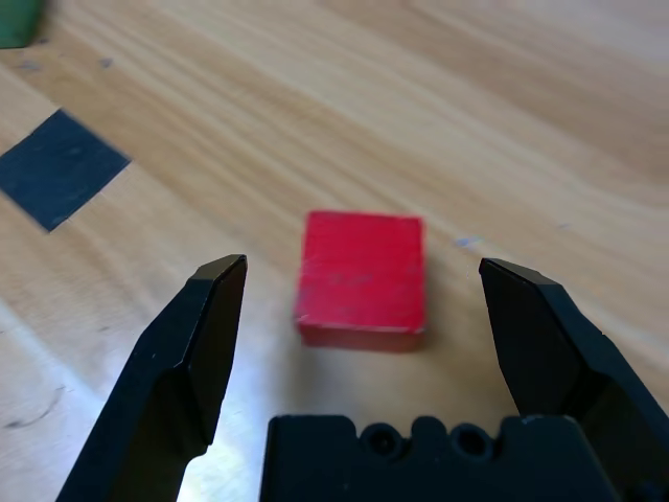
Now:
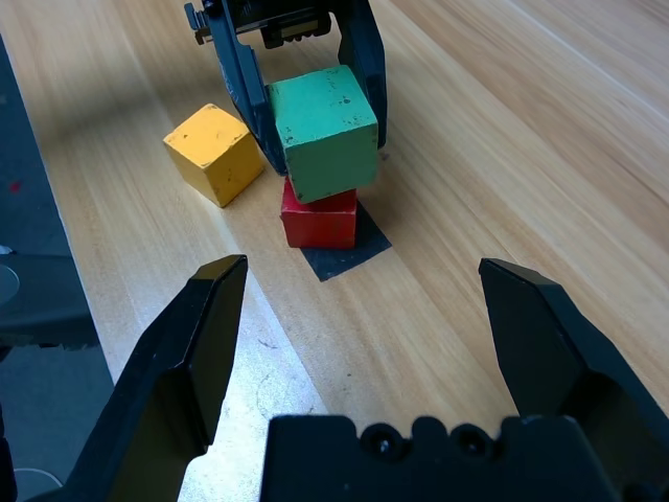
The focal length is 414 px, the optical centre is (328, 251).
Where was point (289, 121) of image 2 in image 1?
out of view
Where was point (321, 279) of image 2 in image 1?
[48, 229]
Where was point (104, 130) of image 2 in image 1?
out of view
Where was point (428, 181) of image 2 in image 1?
[165, 76]
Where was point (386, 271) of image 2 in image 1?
[130, 192]
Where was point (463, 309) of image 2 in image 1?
[230, 202]
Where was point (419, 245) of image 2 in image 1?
[166, 149]
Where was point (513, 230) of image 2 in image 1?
[273, 98]
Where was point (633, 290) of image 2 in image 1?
[413, 117]
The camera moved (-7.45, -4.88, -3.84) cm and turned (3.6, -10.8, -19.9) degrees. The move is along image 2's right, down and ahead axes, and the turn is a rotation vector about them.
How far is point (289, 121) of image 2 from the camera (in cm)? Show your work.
Same point in image 1: out of view, so can't triangulate
Estimated depth ~ 18.2 cm
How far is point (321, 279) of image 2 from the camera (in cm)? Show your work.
Same point in image 1: (48, 229)
Lens distortion: small
With the camera's turn undone = (48, 229) rotated by (-3.6, 10.8, 19.9) degrees = (167, 184)
Parallax in x = 167 - 321 = -154 px
Pixels from centre = 167 - 328 = -161 px
Depth = (focal length * move right - pixels from centre * move ahead) / parallax = (414 * (-7.45) - (-161) * (-3.84)) / (-154) = (-3084.3 - 618.24) / (-154) = -3702.54 / (-154) = 24.0 cm
